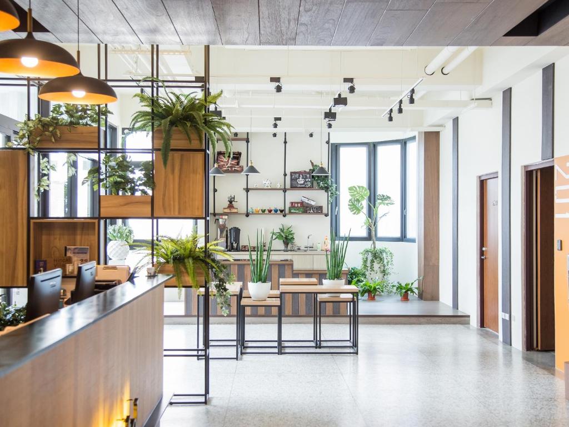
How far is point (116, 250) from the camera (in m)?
4.957
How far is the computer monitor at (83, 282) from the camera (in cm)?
352.9
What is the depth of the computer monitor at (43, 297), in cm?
277.0
